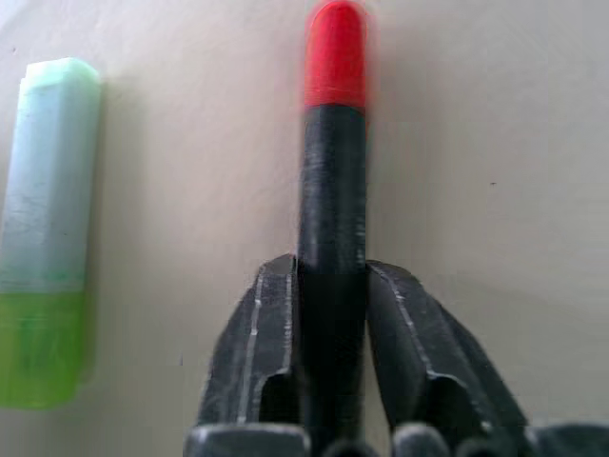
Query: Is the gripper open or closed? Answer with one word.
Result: Closed
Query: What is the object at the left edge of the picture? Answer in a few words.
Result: A green highlighter
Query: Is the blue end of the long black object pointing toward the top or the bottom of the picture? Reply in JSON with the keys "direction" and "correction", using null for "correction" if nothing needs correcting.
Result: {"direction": "top", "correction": "The end is red, not blue."}
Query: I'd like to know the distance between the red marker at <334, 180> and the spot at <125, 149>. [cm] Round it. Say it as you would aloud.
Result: Eight centimetres
